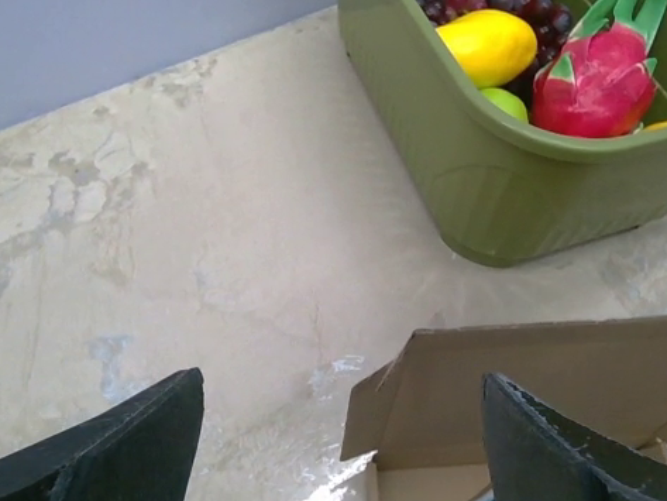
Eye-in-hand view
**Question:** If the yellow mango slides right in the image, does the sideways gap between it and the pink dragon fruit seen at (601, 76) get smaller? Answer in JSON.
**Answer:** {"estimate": "yes"}

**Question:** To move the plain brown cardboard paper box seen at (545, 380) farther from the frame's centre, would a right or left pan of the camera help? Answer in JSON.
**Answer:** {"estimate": "left"}

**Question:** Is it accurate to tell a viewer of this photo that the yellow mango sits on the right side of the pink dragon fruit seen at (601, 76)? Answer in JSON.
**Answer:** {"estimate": "no"}

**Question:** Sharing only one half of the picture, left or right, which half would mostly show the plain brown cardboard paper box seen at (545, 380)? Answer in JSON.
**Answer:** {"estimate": "right"}

